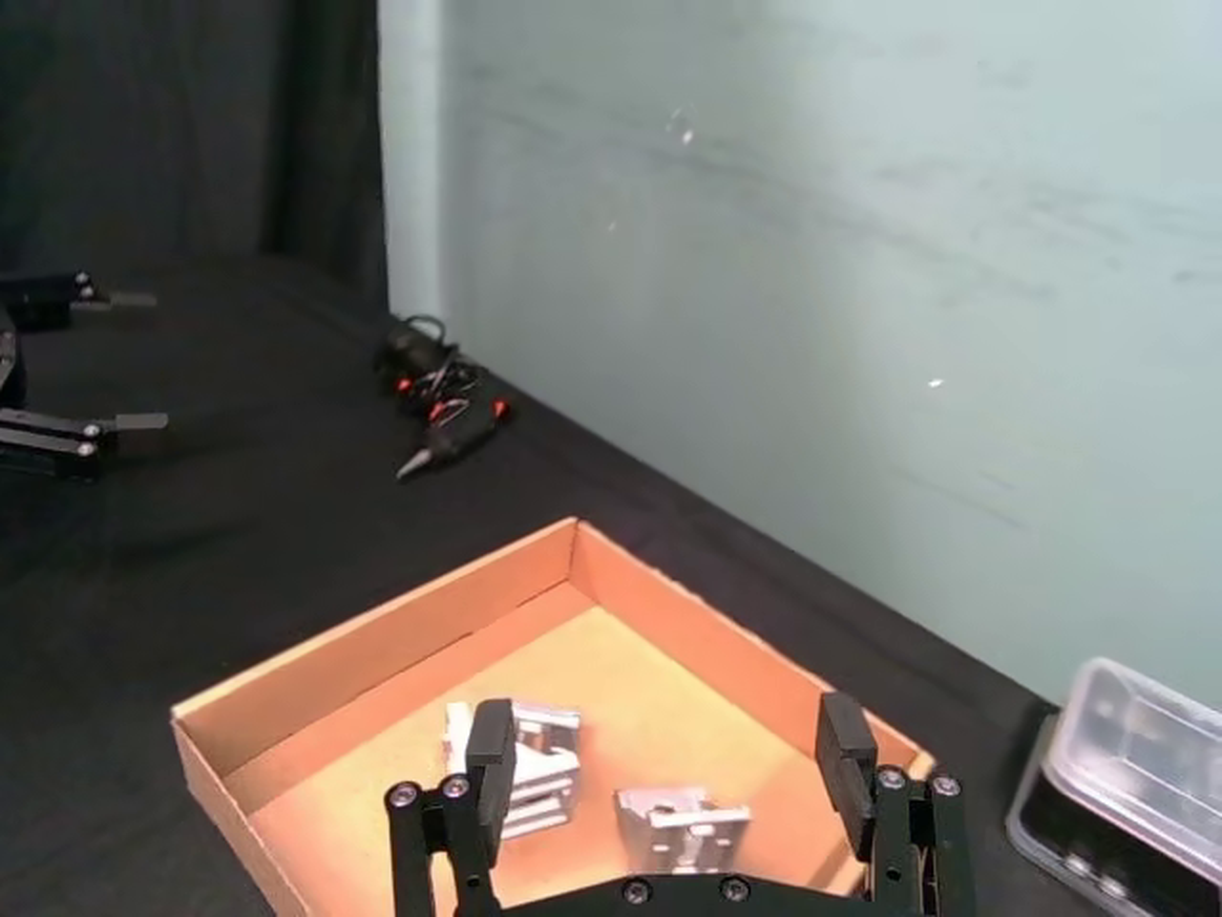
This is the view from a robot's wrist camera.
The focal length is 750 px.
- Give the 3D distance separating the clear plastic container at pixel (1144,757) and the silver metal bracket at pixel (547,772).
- 235 mm
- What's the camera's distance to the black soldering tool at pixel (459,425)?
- 492 mm
